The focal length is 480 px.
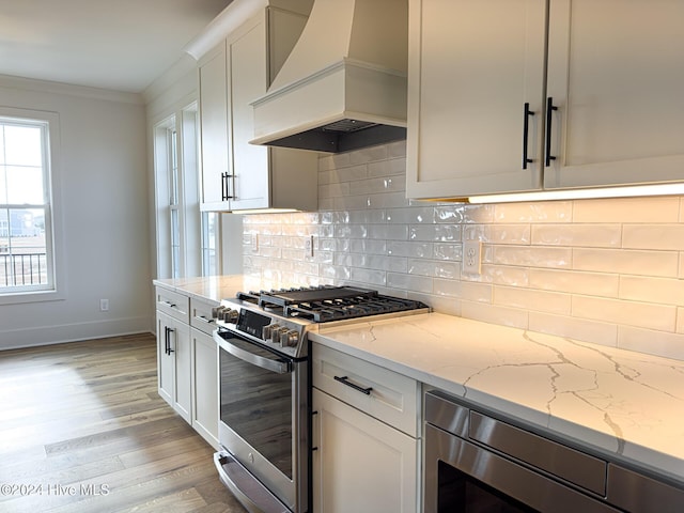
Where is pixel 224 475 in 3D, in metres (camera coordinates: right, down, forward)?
(-0.55, 1.03, 2.26)

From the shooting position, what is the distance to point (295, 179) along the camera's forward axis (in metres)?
2.58

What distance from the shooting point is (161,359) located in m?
3.27

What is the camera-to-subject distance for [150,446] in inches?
109

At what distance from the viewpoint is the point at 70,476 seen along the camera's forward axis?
8.01 feet

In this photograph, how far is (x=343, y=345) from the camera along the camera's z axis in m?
1.50

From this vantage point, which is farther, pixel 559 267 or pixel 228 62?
pixel 228 62

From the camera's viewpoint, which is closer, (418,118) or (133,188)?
(418,118)

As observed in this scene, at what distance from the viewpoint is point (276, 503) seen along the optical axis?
6.09 feet

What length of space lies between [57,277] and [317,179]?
3.78m

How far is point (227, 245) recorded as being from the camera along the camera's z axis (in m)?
3.79

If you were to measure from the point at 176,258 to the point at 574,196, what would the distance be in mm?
4349

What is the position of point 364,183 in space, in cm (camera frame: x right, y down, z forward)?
(11, -36, 235)

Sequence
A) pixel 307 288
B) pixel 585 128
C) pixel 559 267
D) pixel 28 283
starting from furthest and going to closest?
pixel 28 283 → pixel 307 288 → pixel 559 267 → pixel 585 128

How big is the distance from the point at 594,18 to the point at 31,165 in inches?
212

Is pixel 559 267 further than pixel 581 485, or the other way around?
pixel 559 267

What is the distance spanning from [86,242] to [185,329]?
307 cm

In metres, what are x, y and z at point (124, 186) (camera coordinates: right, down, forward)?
(-2.43, -0.78, 5.36)

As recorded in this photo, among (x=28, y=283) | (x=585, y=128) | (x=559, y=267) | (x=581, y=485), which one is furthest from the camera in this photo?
(x=28, y=283)

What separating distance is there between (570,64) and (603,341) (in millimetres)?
817

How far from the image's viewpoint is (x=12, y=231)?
192 inches

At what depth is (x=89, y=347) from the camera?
491cm

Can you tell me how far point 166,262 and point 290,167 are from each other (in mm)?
3113
